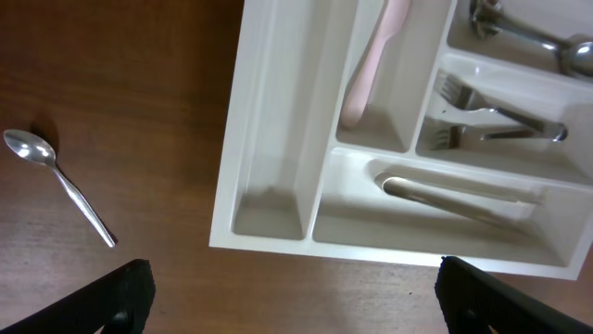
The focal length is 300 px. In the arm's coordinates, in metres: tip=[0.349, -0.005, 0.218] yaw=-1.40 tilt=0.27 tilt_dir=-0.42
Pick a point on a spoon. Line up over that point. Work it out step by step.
Spoon: pixel (28, 145)
Spot straight below the gripper: (262, 150)
Error right in the picture ≈ -0.207 m
Error up in the picture ≈ 0.010 m
Picture right, in the arm's axes = (cos(yaw), sin(yaw)) = (cos(-1.40), sin(-1.40)) = (0.170, -0.985)
Picture up, in the arm's axes = (-sin(yaw), cos(yaw)) = (0.985, 0.170)
Move = error right × picture right + error up × picture up = -0.207 × (0.170, -0.985) + 0.010 × (0.985, 0.170) = (-0.025, 0.206) m
Goal = tip + move = (0.349, -0.005) + (-0.025, 0.206) = (0.324, 0.201) m
Length of the move = √((-0.025)² + 0.206²) = 0.208 m
Lined up to begin with (within 0.02 m)? 0.208 ≥ 0.02, so no
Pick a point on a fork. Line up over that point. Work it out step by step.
Fork: pixel (464, 97)
Spot straight below the gripper: (262, 150)
Error right in the picture ≈ 0.221 m
Error up in the picture ≈ 0.057 m
Picture right, in the arm's axes = (cos(yaw), sin(yaw)) = (cos(-1.40), sin(-1.40)) = (0.170, -0.985)
Picture up, in the arm's axes = (-sin(yaw), cos(yaw)) = (0.985, 0.170)
Move = error right × picture right + error up × picture up = 0.221 × (0.170, -0.985) + 0.057 × (0.985, 0.170) = (0.094, -0.208) m
Goal = tip + move = (0.349, -0.005) + (0.094, -0.208) = (0.443, -0.213) m
Length of the move = √(0.094² + (-0.208)²) = 0.228 m
Lined up to begin with (within 0.02 m)? 0.228 ≥ 0.02, so no
